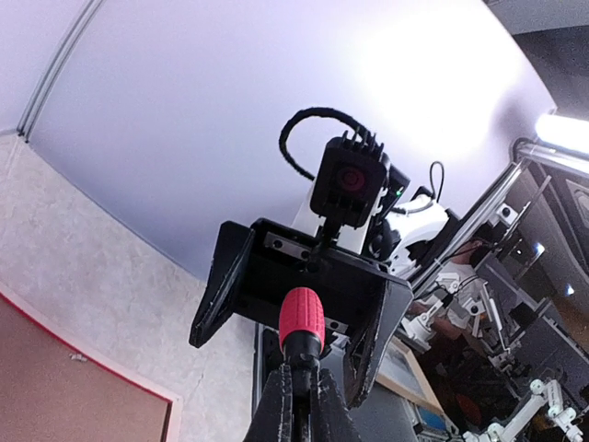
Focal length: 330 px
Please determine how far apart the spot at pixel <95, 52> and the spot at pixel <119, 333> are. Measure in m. ~0.583 m.
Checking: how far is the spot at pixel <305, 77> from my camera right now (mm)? ~617 mm.
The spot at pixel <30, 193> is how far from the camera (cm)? ~45.3 cm.
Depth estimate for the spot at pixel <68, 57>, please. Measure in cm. ~54.4 cm.
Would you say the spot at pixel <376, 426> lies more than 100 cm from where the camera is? No.
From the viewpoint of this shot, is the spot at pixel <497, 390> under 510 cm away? Yes.
